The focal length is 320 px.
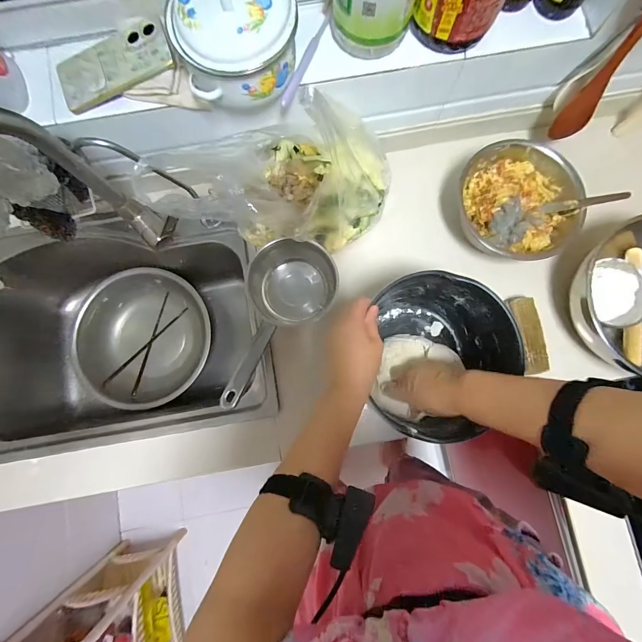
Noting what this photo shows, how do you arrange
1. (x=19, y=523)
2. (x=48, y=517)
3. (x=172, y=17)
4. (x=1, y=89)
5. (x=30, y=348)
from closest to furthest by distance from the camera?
(x=172, y=17)
(x=1, y=89)
(x=30, y=348)
(x=19, y=523)
(x=48, y=517)

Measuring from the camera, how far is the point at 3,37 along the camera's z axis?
444 mm

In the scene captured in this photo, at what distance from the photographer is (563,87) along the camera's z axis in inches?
21.67

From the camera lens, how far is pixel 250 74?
0.402 m

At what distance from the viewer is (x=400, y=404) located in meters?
0.506

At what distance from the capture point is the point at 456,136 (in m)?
0.714

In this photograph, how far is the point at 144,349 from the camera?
0.743 metres

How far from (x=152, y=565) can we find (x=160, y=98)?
1.417 meters

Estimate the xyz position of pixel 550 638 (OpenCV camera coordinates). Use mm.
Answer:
(135, 186, 185)

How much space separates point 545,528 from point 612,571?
25.3cm

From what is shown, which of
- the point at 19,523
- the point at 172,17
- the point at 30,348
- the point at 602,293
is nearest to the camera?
the point at 172,17

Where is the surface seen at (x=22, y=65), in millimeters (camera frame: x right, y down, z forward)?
(-438, -375, 463)

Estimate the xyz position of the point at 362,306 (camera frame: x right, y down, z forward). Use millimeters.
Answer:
(57, -20, 435)

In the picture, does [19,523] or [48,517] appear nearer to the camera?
[19,523]

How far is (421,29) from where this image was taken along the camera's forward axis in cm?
45.3

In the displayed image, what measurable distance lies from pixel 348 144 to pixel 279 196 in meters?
0.138

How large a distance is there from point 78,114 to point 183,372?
1.761 feet

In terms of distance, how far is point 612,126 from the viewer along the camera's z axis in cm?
66.5

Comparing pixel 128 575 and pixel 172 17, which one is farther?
pixel 128 575

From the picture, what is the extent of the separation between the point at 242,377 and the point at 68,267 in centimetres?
58.6

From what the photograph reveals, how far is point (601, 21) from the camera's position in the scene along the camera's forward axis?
1.544ft

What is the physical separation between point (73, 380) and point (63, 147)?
1.891 ft

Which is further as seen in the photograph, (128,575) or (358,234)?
(128,575)
